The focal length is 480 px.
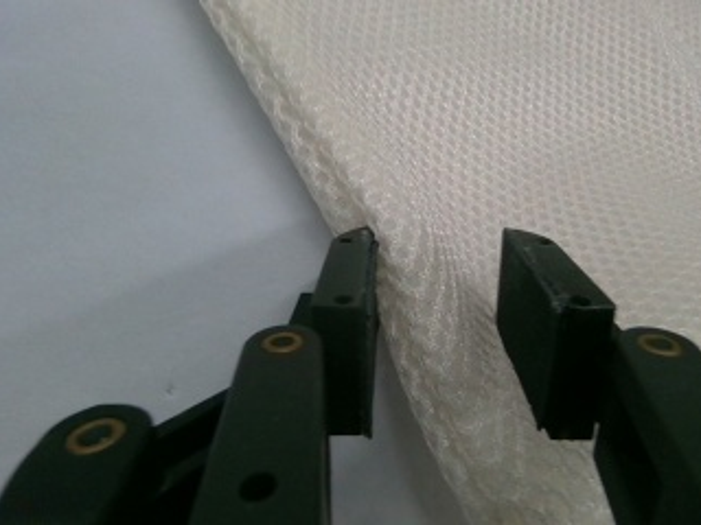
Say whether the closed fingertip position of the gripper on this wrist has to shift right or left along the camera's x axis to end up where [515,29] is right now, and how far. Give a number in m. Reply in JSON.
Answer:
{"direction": "right", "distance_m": 0.040}

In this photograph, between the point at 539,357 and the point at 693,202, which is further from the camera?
the point at 693,202

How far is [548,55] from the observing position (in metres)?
0.17

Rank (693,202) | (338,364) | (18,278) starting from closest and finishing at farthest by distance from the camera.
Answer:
(338,364) < (18,278) < (693,202)

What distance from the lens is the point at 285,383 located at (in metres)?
0.07

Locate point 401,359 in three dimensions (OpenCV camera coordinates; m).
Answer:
(0.011, 0.020, 0.098)

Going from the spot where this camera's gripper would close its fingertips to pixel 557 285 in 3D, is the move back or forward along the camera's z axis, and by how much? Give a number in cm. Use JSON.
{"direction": "back", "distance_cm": 3.2}

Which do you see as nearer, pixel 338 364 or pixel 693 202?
pixel 338 364

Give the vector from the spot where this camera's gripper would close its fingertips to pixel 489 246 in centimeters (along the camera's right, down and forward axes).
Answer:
(1.9, -0.7, 1.9)

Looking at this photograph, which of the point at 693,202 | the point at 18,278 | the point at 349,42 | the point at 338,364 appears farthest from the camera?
the point at 693,202

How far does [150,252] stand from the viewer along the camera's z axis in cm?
10.7

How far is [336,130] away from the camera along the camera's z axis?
109 millimetres

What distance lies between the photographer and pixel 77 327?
0.10 metres

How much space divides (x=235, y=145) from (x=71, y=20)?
47 millimetres

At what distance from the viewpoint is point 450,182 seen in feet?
0.43

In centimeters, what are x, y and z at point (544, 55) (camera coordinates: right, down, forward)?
(7.2, -7.7, 16.9)

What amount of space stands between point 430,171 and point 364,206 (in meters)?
0.03

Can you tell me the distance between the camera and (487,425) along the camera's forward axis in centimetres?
10.1

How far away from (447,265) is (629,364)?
55 millimetres

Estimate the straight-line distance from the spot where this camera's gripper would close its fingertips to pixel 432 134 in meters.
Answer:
0.04

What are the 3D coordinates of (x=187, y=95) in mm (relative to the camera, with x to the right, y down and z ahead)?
(-40, -41, 120)

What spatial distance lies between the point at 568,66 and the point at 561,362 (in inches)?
5.66

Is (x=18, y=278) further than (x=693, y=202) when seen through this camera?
No

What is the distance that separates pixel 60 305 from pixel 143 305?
15 mm

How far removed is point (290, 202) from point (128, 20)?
0.06m

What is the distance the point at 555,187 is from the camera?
15.5cm

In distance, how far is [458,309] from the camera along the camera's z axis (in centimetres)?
11.1
